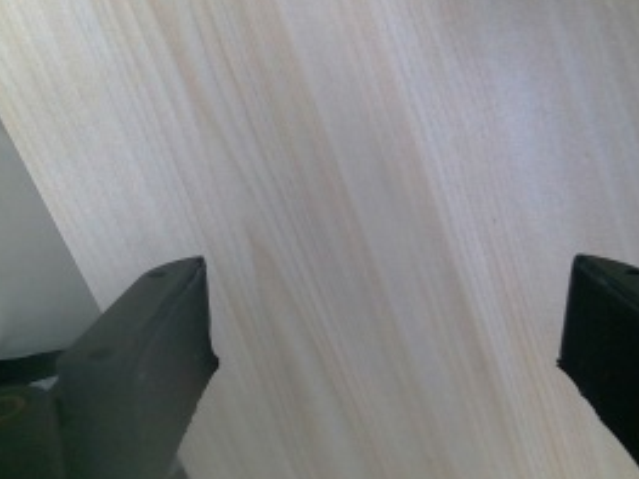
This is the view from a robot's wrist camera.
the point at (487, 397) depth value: 21cm
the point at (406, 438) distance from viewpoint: 21cm
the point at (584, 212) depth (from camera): 18cm
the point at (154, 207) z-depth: 20cm
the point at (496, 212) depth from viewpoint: 19cm
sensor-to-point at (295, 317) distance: 20cm
